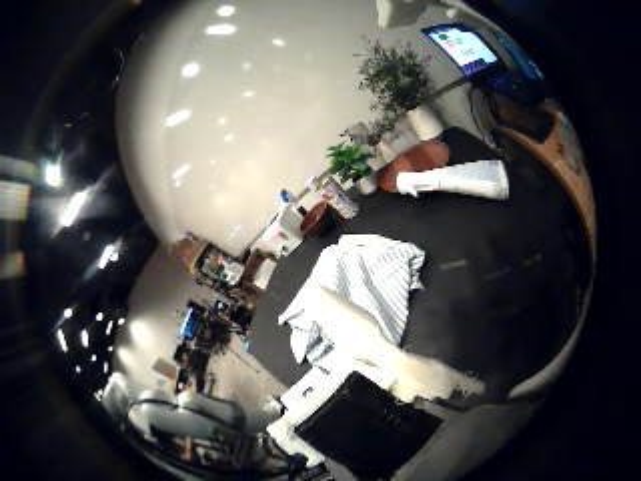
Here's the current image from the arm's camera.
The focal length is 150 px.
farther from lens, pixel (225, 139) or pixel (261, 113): Pixel (225, 139)
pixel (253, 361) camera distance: 1.807 meters
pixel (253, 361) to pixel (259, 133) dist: 2.830 meters
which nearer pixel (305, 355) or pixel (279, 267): Pixel (305, 355)
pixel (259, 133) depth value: 0.723 meters
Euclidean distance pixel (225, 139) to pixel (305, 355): 1.195 meters
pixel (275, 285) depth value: 0.783 meters
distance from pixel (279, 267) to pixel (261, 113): 0.882 meters
